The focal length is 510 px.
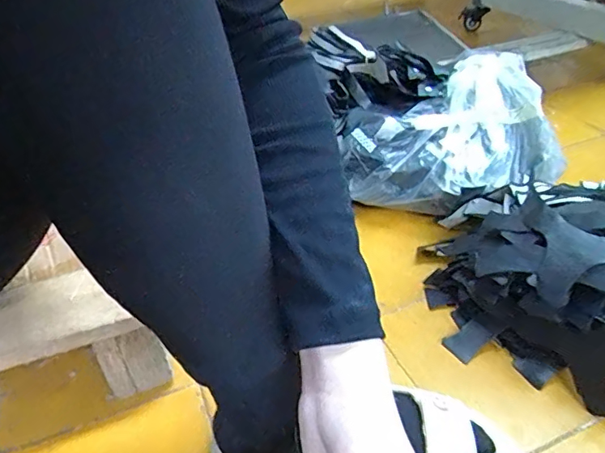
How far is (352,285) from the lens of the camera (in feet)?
0.898

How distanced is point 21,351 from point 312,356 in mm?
298

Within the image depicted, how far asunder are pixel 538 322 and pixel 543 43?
575 mm

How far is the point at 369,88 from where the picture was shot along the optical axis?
71.3 centimetres

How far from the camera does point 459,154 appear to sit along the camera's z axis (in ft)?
2.150

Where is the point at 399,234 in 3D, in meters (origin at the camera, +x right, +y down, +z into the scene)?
(0.131, 0.011, 0.684)

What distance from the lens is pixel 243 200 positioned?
295mm

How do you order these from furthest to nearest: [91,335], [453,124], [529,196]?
[453,124]
[529,196]
[91,335]

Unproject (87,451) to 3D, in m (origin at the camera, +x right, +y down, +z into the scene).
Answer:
(-0.196, 0.205, 0.461)

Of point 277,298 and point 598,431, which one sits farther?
point 598,431

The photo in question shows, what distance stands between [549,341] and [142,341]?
1.264 feet

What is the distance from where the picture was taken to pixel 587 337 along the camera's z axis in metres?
0.463

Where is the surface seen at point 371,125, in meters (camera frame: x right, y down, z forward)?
(0.096, -0.140, 0.706)

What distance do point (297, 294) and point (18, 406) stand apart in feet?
1.309

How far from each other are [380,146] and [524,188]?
19.2 cm

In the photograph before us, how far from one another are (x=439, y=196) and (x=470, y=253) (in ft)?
0.429

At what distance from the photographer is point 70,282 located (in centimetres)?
49.6

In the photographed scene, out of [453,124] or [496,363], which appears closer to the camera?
[496,363]

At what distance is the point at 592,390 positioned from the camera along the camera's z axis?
0.465m

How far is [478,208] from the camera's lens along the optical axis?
2.034ft

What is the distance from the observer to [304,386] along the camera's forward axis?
0.279 metres

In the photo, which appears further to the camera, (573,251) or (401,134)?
(401,134)

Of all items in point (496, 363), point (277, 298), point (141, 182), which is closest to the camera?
point (277, 298)
